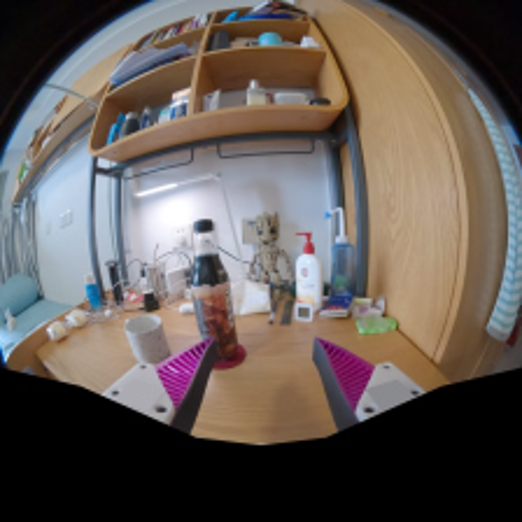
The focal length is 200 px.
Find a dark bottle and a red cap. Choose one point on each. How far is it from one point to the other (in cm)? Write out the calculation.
Dark bottle: at (210, 290), depth: about 29.6 cm
Red cap: at (308, 248), depth: about 49.5 cm
Gap in the image plane: about 20.6 cm
Depth gap = 49.5 - 29.6 = 19.9 cm
Total distance = sqrt(gap in the image plane^2 + depth gap^2) = sqrt(20.6^2 + 19.9^2) = 28.6 cm
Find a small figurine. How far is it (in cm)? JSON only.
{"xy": [269, 255], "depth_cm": 58.5}
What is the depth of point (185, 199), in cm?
70.2
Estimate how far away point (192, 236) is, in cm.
72.3
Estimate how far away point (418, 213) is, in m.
0.283
